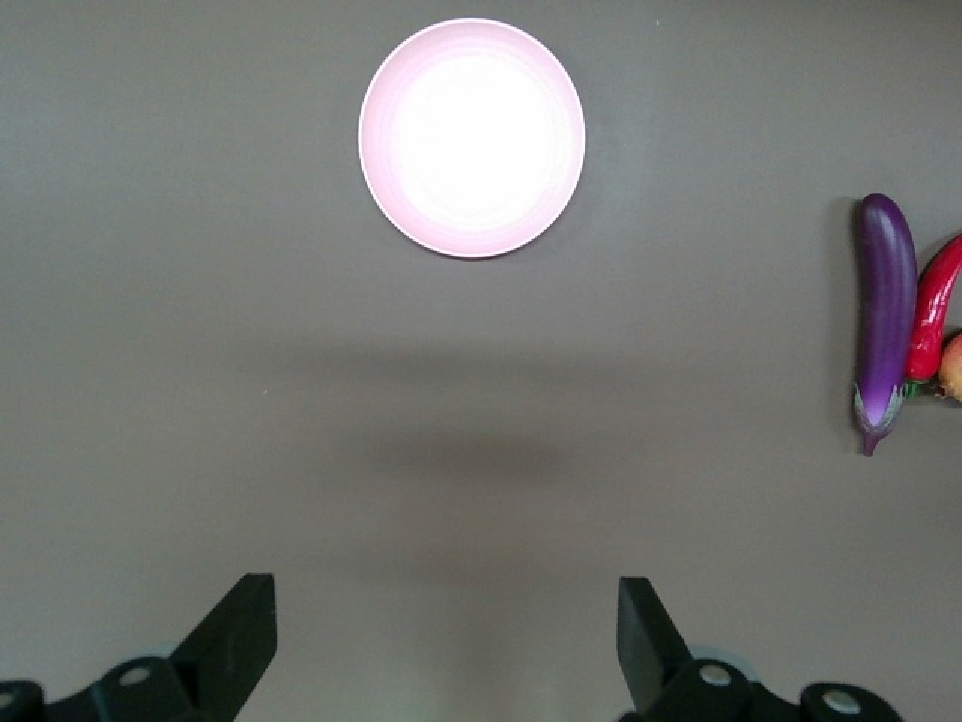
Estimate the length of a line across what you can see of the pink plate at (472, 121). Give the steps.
Actual size ≈ 19.6 cm
Edges: (359, 137), (583, 137)
Apparent size = 583 - 359 = 224 px
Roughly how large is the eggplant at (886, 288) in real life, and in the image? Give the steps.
Actual size ≈ 22.1 cm
Edges: (883, 437), (888, 199)
Apparent size = √((888 - 883)² + (437 - 199)²) = 238 px
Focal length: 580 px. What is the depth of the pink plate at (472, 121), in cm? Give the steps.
Distance from the camera = focal length × actual size / apparent size = 580 × 19.6 / 224 = 50.8 cm
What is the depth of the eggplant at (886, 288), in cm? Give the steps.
Distance from the camera = focal length × actual size / apparent size = 580 × 22.1 / 238 = 53.9 cm
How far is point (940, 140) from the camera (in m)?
0.521
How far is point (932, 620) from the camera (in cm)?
61.5
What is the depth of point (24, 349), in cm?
57.0
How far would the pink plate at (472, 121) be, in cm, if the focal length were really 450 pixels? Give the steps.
Distance from the camera = focal length × actual size / apparent size = 450 × 19.6 / 224 = 39.4 cm
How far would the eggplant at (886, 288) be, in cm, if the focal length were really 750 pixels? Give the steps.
Distance from the camera = focal length × actual size / apparent size = 750 × 22.1 / 238 = 69.6 cm
